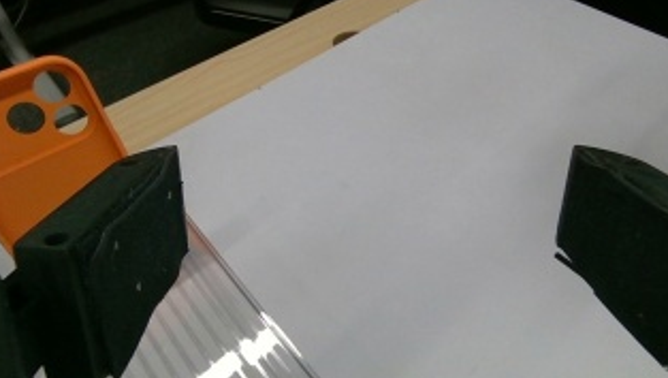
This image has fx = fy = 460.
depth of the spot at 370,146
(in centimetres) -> 39.6 cm from the camera.
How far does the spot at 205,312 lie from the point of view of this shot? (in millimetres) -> The spot at 205,312 sits about 299 mm away.
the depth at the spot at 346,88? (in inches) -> About 17.5 in from the camera.
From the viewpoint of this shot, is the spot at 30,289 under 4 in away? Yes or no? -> yes
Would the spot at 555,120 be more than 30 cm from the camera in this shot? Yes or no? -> yes
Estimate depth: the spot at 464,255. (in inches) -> 13.0 in, roughly.
